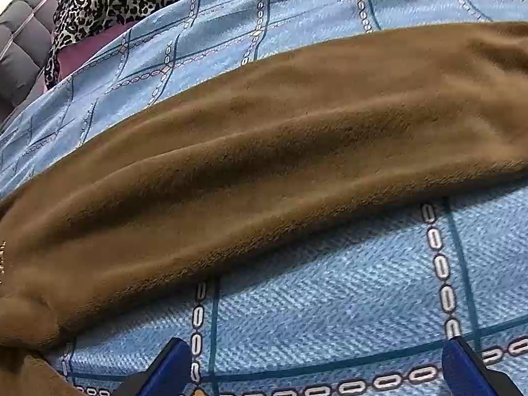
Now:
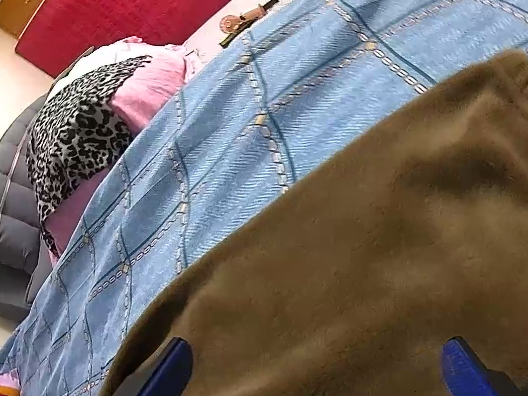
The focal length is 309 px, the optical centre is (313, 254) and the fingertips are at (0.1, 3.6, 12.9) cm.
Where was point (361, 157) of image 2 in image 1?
[443, 30]
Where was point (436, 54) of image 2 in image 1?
[503, 16]
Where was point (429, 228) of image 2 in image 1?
[483, 72]
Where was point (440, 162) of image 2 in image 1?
[497, 49]
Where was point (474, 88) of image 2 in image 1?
[527, 32]
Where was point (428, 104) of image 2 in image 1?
[495, 27]
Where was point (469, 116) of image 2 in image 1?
[520, 41]
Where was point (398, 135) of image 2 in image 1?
[471, 30]
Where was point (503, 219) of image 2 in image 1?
out of view
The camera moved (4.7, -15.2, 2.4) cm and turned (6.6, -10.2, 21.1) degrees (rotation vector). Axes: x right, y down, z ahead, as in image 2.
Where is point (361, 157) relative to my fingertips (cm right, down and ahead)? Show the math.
In image 1: (443, 30)
Lens distortion: too large to triangulate
Depth ≈ 19.5 cm
Right of the camera ≈ 3.2 cm
Down from the camera ≈ -6.4 cm
Offset = (right, down, depth) − fingertips = (3.2, -6.4, 19.5) − (0.1, 3.6, 12.9) = (3.1, -10.0, 6.6) cm
Between the fingers? no
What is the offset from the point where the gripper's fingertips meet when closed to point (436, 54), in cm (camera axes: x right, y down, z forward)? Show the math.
In image 1: (503, 16)
Lens distortion: too large to triangulate
Depth ≈ 20.0 cm
Right of the camera ≈ 10.0 cm
Down from the camera ≈ -16.4 cm
Offset = (right, down, depth) − fingertips = (10.0, -16.4, 20.0) − (0.1, 3.6, 12.9) = (9.9, -20.0, 7.1) cm
Between the fingers? no
